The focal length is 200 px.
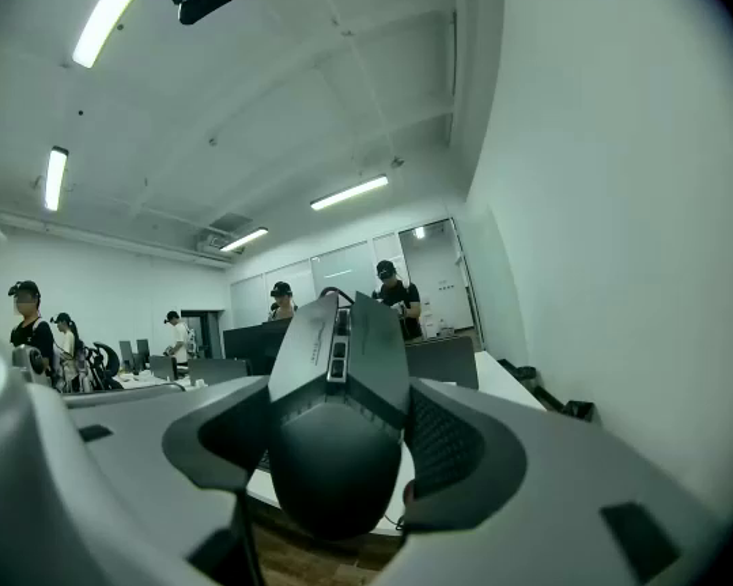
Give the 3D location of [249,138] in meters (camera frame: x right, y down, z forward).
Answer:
(-1.446, -1.965, 1.932)

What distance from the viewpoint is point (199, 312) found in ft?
12.201

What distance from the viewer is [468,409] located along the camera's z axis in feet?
0.225

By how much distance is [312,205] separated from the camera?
2755mm

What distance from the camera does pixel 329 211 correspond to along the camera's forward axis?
3.532 metres

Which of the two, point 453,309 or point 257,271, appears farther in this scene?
point 257,271

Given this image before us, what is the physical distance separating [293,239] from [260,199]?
985mm

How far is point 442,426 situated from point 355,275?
3395 millimetres

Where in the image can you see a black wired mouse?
(335, 473)

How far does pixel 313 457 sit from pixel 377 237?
11.150 feet

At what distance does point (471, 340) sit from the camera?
75.8 cm

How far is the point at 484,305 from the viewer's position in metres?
2.959

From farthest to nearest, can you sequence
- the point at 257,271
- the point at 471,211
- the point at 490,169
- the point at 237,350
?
the point at 257,271 → the point at 471,211 → the point at 490,169 → the point at 237,350

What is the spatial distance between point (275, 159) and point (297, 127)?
0.639 meters

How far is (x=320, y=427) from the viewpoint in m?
0.082

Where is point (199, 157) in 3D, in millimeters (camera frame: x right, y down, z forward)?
(-2185, -1797, 1856)

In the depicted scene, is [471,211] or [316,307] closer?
[316,307]

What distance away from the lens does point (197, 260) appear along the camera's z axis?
11.386 feet
